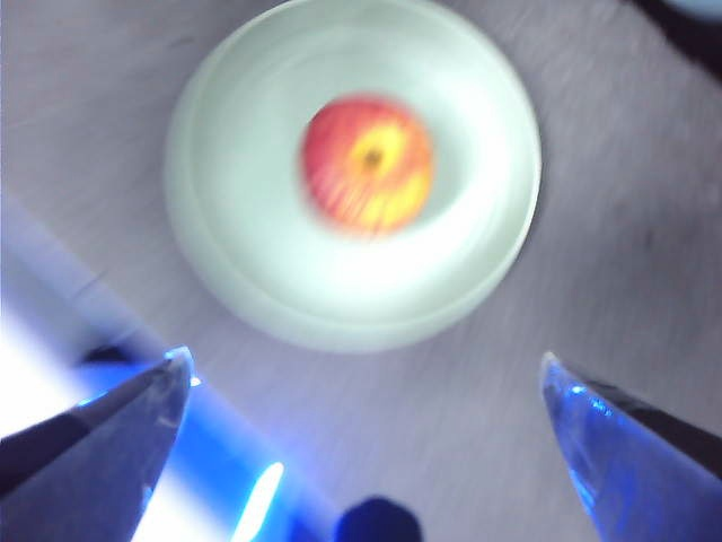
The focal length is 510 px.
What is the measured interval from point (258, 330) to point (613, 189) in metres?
0.23

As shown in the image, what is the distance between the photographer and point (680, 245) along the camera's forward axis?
304 mm

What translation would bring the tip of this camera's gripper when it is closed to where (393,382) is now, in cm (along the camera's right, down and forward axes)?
(1.4, 4.2, 17.1)

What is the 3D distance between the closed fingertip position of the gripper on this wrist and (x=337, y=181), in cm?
13.0

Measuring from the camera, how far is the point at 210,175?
1.018ft

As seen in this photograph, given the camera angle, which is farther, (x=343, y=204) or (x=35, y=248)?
(x=35, y=248)

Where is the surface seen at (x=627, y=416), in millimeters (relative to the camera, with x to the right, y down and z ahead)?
(48, 27, 95)

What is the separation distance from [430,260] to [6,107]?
27.9cm

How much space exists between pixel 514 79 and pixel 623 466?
24.2 centimetres

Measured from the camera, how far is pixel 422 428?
0.30m

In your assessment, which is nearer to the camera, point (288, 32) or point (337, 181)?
point (337, 181)

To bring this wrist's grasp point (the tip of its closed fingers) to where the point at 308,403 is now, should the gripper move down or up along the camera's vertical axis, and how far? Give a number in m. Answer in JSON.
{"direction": "down", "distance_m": 0.055}

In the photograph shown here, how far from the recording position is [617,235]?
305mm

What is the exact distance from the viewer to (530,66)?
1.021 feet

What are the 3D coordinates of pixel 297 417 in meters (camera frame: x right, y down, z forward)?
(-0.044, 0.088, 0.304)

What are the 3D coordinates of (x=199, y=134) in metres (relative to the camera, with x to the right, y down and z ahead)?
(-0.104, -0.082, 0.312)

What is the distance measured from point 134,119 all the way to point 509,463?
1.004ft

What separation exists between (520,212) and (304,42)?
0.17m

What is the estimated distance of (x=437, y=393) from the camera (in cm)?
30.3

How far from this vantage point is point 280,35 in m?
0.31

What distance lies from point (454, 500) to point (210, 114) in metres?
0.27

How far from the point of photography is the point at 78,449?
8.1 cm

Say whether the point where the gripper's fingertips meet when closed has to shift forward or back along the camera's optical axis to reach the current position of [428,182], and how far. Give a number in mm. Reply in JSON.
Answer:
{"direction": "forward", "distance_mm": 113}

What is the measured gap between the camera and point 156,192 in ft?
1.02

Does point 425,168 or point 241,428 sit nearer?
point 425,168
